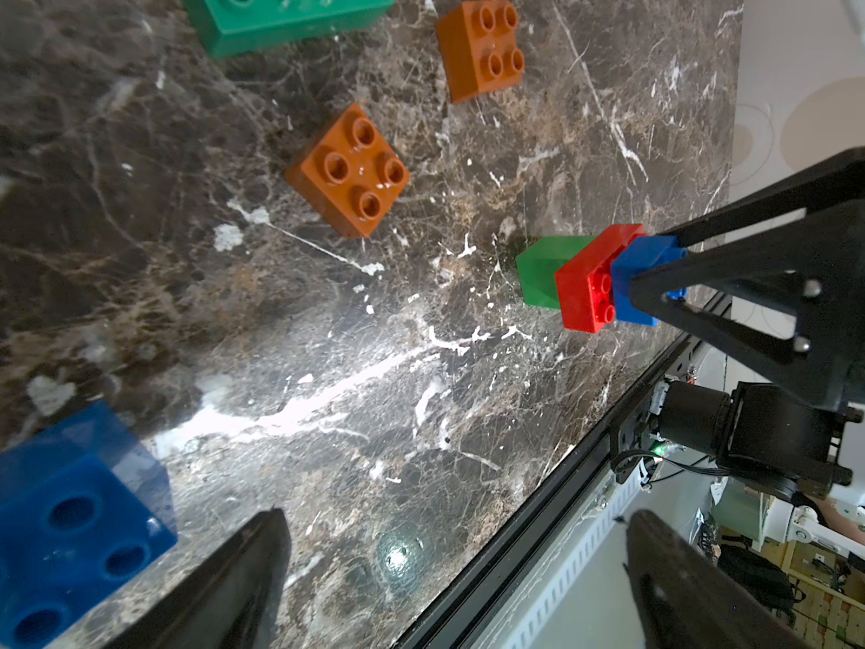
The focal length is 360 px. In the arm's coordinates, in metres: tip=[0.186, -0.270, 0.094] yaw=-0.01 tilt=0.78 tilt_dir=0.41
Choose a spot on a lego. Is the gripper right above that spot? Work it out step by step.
Lego: at (351, 177)
Spot straight below the gripper: (322, 421)
Offset right in the picture ≈ 0.009 m
Offset up in the picture ≈ 0.092 m
Picture right, in the arm's axes = (cos(yaw), sin(yaw)) = (cos(-0.01), sin(-0.01)) = (1.000, -0.010)
Picture up, in the arm's axes = (-sin(yaw), cos(yaw)) = (0.010, 1.000)
Move = offset right · picture right + offset up · picture up = 0.009 · (1.000, -0.010) + 0.092 · (0.010, 1.000) = (0.010, 0.092) m
Goal = tip + move = (0.186, -0.270) + (0.010, 0.092) = (0.196, -0.178) m
Distance to move = √(0.010² + 0.092²) = 0.093 m
Lined up (within 0.02 m)? 0.093 ≥ 0.02, so no
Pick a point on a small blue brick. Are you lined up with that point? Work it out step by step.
Small blue brick: at (650, 251)
Spot straight below the gripper: (322, 421)
Offset right in the picture ≈ 0.136 m
Offset up in the picture ≈ 0.067 m
Picture right, in the arm's axes = (cos(yaw), sin(yaw)) = (cos(-0.01), sin(-0.01)) = (1.000, -0.010)
Picture up, in the arm's axes = (-sin(yaw), cos(yaw)) = (0.010, 1.000)
Move = offset right · picture right + offset up · picture up = 0.136 · (1.000, -0.010) + 0.067 · (0.010, 1.000) = (0.137, 0.066) m
Goal = tip + move = (0.186, -0.270) + (0.137, 0.066) = (0.323, -0.204) m
Distance to move = √(0.137² + 0.066²) = 0.152 m
Lined up (within 0.02 m)? 0.152 ≥ 0.02, so no
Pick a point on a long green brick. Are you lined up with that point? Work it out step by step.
Long green brick: at (553, 251)
Spot straight below the gripper: (322, 421)
Offset right in the picture ≈ 0.133 m
Offset up in the picture ≈ 0.068 m
Picture right, in the arm's axes = (cos(yaw), sin(yaw)) = (cos(-0.01), sin(-0.01)) = (1.000, -0.010)
Picture up, in the arm's axes = (-sin(yaw), cos(yaw)) = (0.010, 1.000)
Move = offset right · picture right + offset up · picture up = 0.133 · (1.000, -0.010) + 0.068 · (0.010, 1.000) = (0.134, 0.067) m
Goal = tip + move = (0.186, -0.270) + (0.134, 0.067) = (0.320, -0.203) m
Distance to move = √(0.134² + 0.067²) = 0.150 m
Lined up (within 0.02 m)? 0.150 ≥ 0.02, so no
